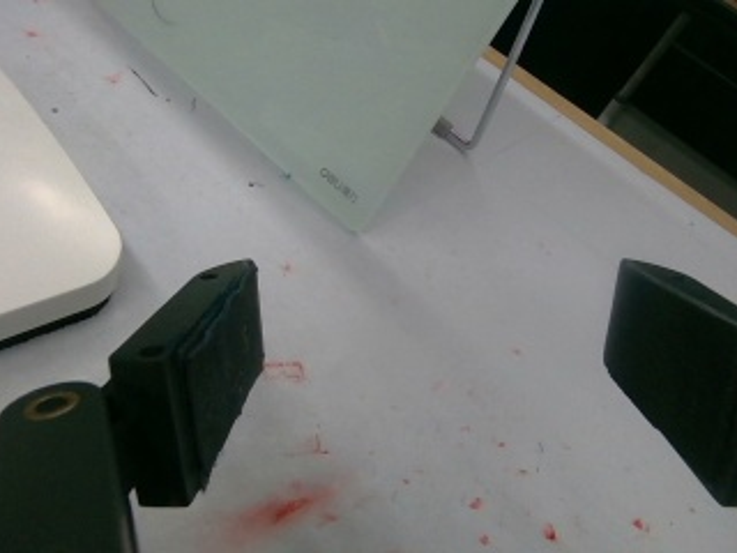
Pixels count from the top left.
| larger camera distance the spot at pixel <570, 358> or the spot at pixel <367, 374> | spot at pixel <570, 358> |
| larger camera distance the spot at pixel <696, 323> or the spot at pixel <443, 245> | spot at pixel <443, 245> |
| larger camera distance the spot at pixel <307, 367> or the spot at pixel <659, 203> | spot at pixel <659, 203> |
